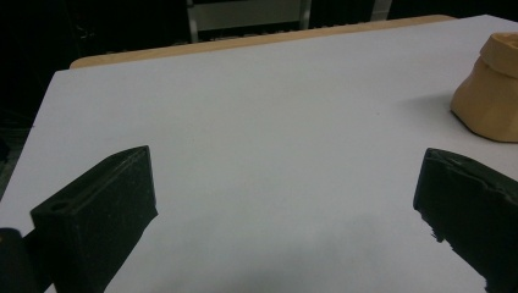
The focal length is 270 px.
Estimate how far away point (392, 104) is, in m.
0.284
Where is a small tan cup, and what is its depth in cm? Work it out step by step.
Pixel: (484, 101)
Endpoints: (484, 45), (484, 136)
Size in pixels = 136 - 45 = 91 px
True size ~ 7.8 cm
Distance = focal length * true size / size in pixels = 270 * 7.8 / 91 = 23.1 cm
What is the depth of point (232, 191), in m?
0.192
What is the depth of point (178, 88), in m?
0.307
